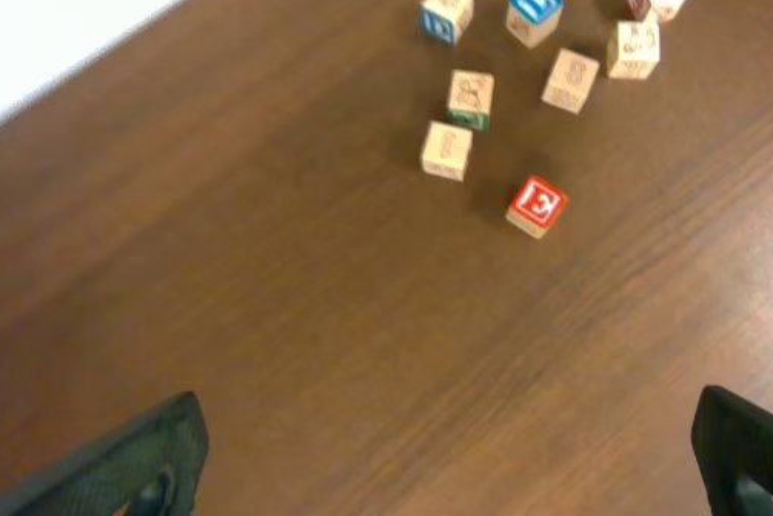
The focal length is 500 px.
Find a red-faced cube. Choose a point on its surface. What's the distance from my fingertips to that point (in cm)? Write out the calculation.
Where the fingertips would meet: pixel (447, 416), depth ≈ 9.5 cm
Red-faced cube: pixel (538, 202), depth ≈ 34.7 cm
Ahead = object depth − fingertip depth = 34.7 − 9.5 = 25.2 cm
Right of the fingertips ≈ 6.0 cm
Down from the fingertips ≈ -5.9 cm
Distance = √(ahead² + right² + down²) = √(25.2² + 6.0² + (-5.9)²) = 26.6 cm
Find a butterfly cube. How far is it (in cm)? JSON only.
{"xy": [535, 5], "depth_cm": 37.6}
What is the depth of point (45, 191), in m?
0.39
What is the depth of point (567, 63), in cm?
36.7
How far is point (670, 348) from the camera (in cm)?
35.7
